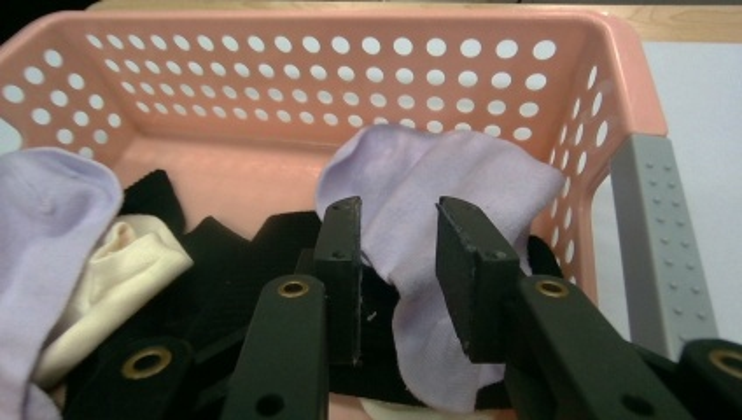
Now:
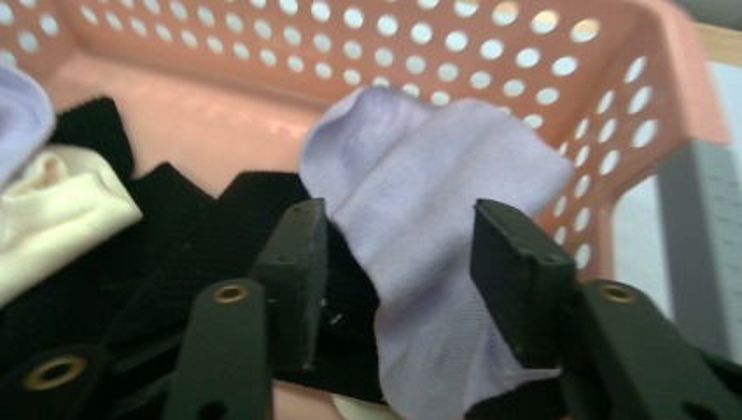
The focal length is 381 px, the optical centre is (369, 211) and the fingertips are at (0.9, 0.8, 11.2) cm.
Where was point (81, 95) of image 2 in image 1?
[141, 172]
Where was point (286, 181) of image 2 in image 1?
[306, 219]
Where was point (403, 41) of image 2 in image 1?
[391, 84]
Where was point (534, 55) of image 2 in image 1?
[506, 77]
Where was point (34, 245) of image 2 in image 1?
[115, 295]
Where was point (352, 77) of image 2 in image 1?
[355, 121]
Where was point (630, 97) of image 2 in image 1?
[591, 101]
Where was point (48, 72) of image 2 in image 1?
[116, 158]
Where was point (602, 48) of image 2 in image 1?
[563, 61]
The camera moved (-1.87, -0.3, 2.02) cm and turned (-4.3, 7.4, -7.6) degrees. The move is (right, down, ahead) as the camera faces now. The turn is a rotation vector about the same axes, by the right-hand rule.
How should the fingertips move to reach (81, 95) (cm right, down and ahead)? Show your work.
Same point in image 1: (141, 172)
Lens distortion: small
Corrected for the turn = (141, 172) rotated by (4.3, -7.4, 7.6) degrees = (74, 101)
Parallax in x = 74 - 81 = -7 px, too small to triangulate
Depth by eye: about 20.0 cm
Right of the camera: about -15.3 cm
Down from the camera: about -6.1 cm
Offset = (right, down, depth) - fingertips = (-15.3, -6.1, 20.0) - (0.9, 0.8, 11.2) = (-16.2, -6.9, 8.8) cm
Between the fingers? no
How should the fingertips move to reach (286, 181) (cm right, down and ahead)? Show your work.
Same point in image 1: (306, 219)
Lens distortion: small
Corrected for the turn = (306, 219) rotated by (4.3, -7.4, 7.6) degrees = (255, 178)
Parallax in x = 255 - 286 = -31 px
Pixels from centre = 255 - 369 = -114 px
Depth = (focal length * move right - pixels from centre * move ahead) / parallax = (381 * (-1.87) - (-114) * 2.02) / (-31) = (-712.47 - (-230.28)) / (-31) = -482.19 / (-31) = 15.6 cm
Right of the camera = (x - centre x) * depth / focal length = (286 - 369) * 15.6 / 381 = -3.4 cm
Down from the camera = (y - centre y) * depth / focal length = (181 - 211) * 15.6 / 381 = -1.2 cm
Offset = (right, down, depth) - fingertips = (-3.4, -1.2, 15.6) - (0.9, 0.8, 11.2) = (-4.3, -2.0, 4.4) cm
Between the fingers? no
